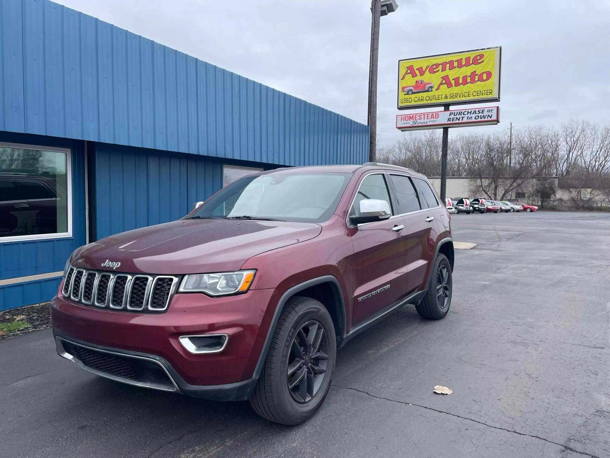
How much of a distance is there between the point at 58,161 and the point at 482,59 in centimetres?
2126

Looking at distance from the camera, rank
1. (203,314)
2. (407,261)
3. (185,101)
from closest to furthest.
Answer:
(203,314) → (407,261) → (185,101)

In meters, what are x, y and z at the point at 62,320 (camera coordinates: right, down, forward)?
(-1.62, 0.62, 3.04)

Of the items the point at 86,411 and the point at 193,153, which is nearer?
the point at 86,411

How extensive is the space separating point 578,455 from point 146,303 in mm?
2827

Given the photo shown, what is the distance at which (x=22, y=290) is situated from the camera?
6.43m

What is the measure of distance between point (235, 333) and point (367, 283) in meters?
1.61

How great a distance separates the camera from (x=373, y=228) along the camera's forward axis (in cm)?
409

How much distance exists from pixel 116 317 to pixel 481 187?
229ft

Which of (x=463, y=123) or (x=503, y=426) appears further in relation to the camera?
(x=463, y=123)

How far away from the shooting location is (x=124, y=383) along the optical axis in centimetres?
285

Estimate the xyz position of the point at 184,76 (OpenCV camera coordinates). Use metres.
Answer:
(-2.27, -2.87, 8.53)

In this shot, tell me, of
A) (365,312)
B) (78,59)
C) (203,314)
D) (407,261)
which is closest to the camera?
(203,314)

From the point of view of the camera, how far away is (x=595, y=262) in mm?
11211

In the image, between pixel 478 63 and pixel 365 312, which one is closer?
pixel 365 312

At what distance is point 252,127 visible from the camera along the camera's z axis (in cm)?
1038

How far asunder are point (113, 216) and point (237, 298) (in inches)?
226

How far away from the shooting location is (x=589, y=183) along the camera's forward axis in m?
63.3

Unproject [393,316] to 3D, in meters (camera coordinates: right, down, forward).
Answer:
(1.19, 1.17, 6.05)

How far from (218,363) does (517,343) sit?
12.1 ft

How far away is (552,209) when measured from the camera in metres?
60.9

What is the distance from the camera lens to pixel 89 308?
9.61 feet

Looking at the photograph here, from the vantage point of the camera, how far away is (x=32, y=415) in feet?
11.2
